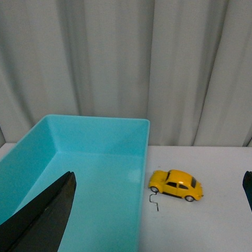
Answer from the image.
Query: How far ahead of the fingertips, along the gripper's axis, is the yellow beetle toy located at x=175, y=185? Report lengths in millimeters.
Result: 215 mm or so.
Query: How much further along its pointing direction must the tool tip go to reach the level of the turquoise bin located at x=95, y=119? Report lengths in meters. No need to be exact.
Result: 0.34 m.
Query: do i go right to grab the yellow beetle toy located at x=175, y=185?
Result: Yes.
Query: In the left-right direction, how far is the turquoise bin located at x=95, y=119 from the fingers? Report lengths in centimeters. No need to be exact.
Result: I'd say 10 cm to the left.
